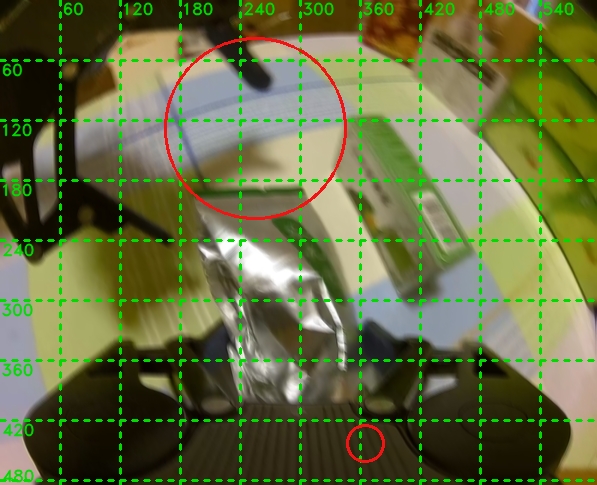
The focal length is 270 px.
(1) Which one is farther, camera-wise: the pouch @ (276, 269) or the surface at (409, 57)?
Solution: the surface at (409, 57)
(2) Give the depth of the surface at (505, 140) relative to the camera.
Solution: 9.5 inches
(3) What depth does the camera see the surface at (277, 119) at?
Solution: 9.3 inches
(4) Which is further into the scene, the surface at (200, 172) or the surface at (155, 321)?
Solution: the surface at (200, 172)
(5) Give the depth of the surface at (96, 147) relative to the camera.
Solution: 8.1 inches
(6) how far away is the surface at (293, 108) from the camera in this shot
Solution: 9.6 inches
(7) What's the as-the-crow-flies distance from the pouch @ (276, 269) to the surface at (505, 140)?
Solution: 12.5 inches
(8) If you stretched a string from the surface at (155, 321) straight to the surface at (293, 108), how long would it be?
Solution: 8.8 inches
